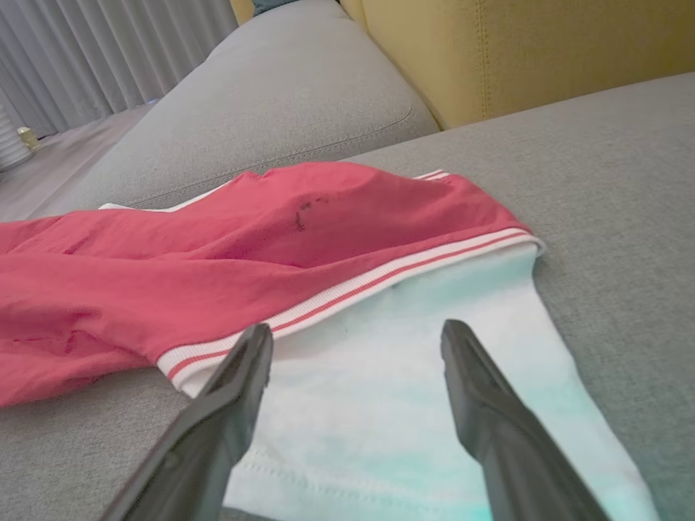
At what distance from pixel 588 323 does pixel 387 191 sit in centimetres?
10.1

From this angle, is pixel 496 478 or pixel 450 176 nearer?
pixel 496 478

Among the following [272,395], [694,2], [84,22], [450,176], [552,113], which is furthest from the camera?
[84,22]

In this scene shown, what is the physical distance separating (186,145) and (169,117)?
0.186m

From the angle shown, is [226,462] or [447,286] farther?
[447,286]

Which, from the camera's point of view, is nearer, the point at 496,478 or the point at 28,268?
the point at 496,478

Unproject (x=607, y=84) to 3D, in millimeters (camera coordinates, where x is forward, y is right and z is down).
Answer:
(451, 273, -184)

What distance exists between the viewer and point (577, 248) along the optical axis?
0.594 ft

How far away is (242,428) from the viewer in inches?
3.22

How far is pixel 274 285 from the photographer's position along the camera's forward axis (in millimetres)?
179

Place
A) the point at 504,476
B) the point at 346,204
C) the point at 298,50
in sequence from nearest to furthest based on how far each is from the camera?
the point at 504,476, the point at 346,204, the point at 298,50

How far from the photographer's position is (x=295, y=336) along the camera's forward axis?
0.166 meters

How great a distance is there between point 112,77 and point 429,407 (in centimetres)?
406.3

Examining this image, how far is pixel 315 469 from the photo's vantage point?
12.6 centimetres

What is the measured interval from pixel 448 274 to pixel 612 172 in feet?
0.413

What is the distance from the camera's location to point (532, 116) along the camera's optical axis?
33.5 centimetres

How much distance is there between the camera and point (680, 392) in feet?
0.398

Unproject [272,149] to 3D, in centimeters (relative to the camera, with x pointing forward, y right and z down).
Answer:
(54.3, -9.5, -13.8)

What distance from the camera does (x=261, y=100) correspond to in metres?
0.652

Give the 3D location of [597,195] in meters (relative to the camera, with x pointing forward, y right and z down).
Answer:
(0.209, 0.123, -0.032)

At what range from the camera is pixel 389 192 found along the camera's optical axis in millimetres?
199

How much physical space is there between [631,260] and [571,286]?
2.9 cm

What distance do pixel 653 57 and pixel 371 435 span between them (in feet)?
1.677
